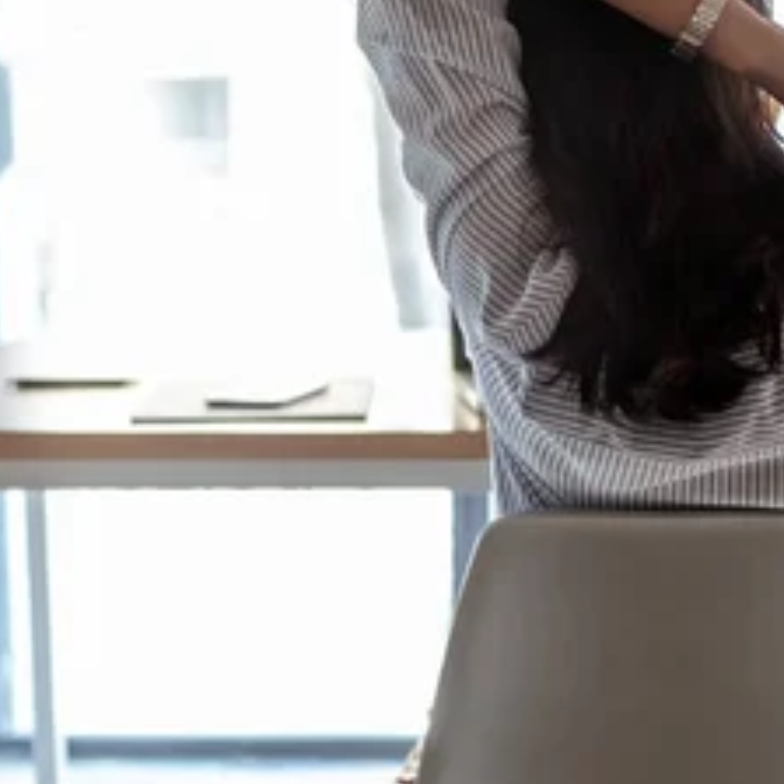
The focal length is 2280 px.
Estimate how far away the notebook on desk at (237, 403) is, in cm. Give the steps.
Edges: (132, 410), (372, 399)
Physical span ≈ 22.6 cm
Span in the image = sqrt((372 - 132)^2 + (410 - 399)^2) = 240 px
Distance = focal length * physical span / span in the image = 2280 * 22.6 / 240 = 214.7 cm
